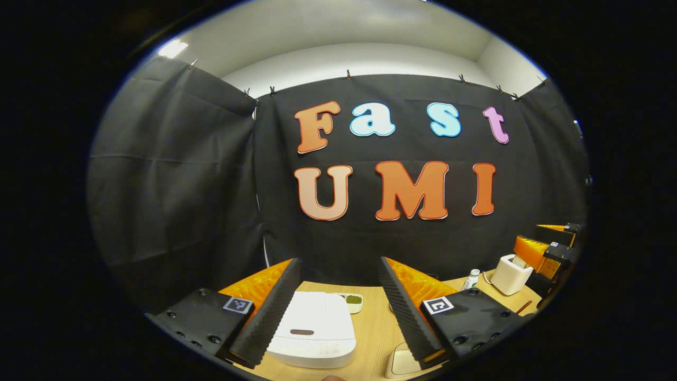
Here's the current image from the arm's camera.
* **estimated depth of the spot at pixel (268,147):** 100.1 centimeters.
* **greater camera distance (the spot at pixel (320,214), the spot at pixel (440,206)):** The spot at pixel (320,214).
* **the spot at pixel (378,166) depth (from camera):** 79.4 centimeters.
* **farther item, the spot at pixel (334,89) vs the spot at pixel (474,166):** The spot at pixel (334,89).
* **the spot at pixel (325,66) camera range:** 92.7 centimeters.
* **the spot at pixel (325,66) to the spot at pixel (378,166) dist:** 97.8 centimeters.
